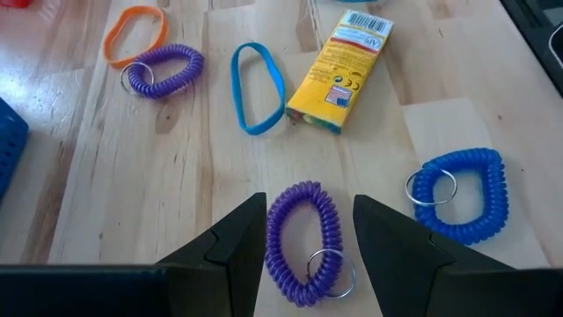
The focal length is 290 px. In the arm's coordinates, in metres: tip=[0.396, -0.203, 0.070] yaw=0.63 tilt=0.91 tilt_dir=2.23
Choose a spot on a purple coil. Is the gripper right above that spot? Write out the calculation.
Purple coil: at (302, 294)
Spot straight below the gripper: (307, 245)
Error right in the image ~ -0.003 m
Error up in the image ~ -0.025 m
Image right, in the arm's axes = (cos(yaw), sin(yaw)) = (cos(0.63), sin(0.63)) = (0.808, 0.589)
Image up, in the arm's axes = (-sin(yaw), cos(yaw)) = (-0.589, 0.808)
Move = error right * image right + error up * image up = -0.003 * (0.808, 0.589) + (-0.025) * (-0.589, 0.808) = (0.012, -0.022) m
New position = tip + move = (0.396, -0.203) + (0.012, -0.022) = (0.408, -0.225) m
Distance to move = sqrt(0.012**2 + (-0.022)**2) = 0.025 m
Lined up (within 0.02 m)? 0.025 >= 0.02, so no
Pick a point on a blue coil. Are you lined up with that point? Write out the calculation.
Blue coil: at (479, 159)
Spot straight below the gripper: (307, 245)
Error right in the image ~ 0.093 m
Error up in the image ~ 0.038 m
Image right, in the arm's axes = (cos(yaw), sin(yaw)) = (cos(0.63), sin(0.63)) = (0.808, 0.589)
Image up, in the arm's axes = (-sin(yaw), cos(yaw)) = (-0.589, 0.808)
Move = error right * image right + error up * image up = 0.093 * (0.808, 0.589) + 0.038 * (-0.589, 0.808) = (0.053, 0.085) m
New position = tip + move = (0.396, -0.203) + (0.053, 0.085) = (0.449, -0.118) m
Distance to move = sqrt(0.053**2 + 0.085**2) = 0.100 m
Lined up (within 0.02 m)? 0.100 >= 0.02, so no
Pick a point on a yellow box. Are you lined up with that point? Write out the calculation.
Yellow box: at (323, 99)
Spot straight below the gripper: (307, 245)
Error right in the image ~ 0.013 m
Error up in the image ~ 0.081 m
Image right, in the arm's axes = (cos(yaw), sin(yaw)) = (cos(0.63), sin(0.63)) = (0.808, 0.589)
Image up, in the arm's axes = (-sin(yaw), cos(yaw)) = (-0.589, 0.808)
Move = error right * image right + error up * image up = 0.013 * (0.808, 0.589) + 0.081 * (-0.589, 0.808) = (-0.037, 0.073) m
New position = tip + move = (0.396, -0.203) + (-0.037, 0.073) = (0.359, -0.130) m
Distance to move = sqrt((-0.037)**2 + 0.073**2) = 0.082 m
Lined up (within 0.02 m)? 0.082 >= 0.02, so no
